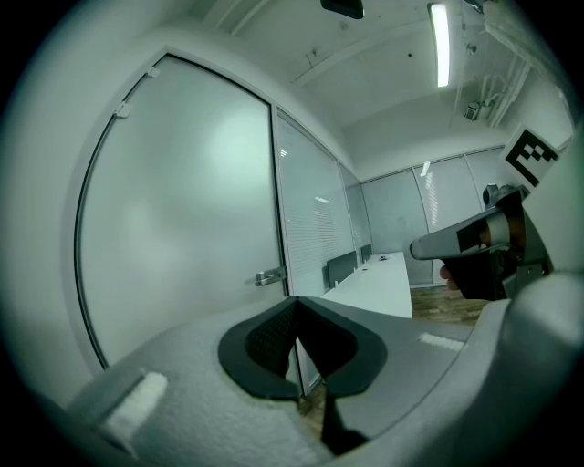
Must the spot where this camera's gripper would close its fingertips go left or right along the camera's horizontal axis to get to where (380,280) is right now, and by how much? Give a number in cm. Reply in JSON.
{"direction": "right", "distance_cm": 69.4}

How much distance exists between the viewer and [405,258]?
2.06 m

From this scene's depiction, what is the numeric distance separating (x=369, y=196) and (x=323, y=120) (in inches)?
65.81

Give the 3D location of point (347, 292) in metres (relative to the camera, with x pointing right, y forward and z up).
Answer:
(0.378, 0.893, -0.439)

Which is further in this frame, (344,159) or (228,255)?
(344,159)

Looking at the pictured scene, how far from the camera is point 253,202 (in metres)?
0.67

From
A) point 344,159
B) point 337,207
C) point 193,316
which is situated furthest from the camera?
point 344,159

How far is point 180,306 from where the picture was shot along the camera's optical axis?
348 mm

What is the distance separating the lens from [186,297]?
0.37 m

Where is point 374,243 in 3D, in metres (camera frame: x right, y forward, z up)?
(1.580, 2.465, -0.263)

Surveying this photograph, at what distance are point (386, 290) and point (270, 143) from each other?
124.4 centimetres

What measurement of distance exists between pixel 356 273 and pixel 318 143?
4.985ft

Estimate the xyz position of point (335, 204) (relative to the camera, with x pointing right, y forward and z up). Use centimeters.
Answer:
(44.7, 143.7, 28.0)

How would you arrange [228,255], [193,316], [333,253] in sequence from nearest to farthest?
[193,316] < [228,255] < [333,253]

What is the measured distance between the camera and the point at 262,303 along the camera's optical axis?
60.4 centimetres

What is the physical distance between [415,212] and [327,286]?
2.25m

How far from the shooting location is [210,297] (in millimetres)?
435

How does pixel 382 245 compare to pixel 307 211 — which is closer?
pixel 307 211

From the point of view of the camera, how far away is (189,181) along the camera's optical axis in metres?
0.44

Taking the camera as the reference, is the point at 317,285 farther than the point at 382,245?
No

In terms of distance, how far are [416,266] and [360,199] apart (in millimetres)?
1608

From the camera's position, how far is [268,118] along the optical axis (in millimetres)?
862

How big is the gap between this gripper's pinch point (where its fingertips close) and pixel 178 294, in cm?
48.8

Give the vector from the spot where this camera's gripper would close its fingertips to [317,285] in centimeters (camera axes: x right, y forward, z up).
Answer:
(16.1, 84.4, -34.4)

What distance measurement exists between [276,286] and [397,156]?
310.3 centimetres

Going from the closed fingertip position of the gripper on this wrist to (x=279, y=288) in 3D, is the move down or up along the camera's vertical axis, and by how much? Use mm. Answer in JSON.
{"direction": "down", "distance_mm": 259}

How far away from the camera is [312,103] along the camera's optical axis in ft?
5.37
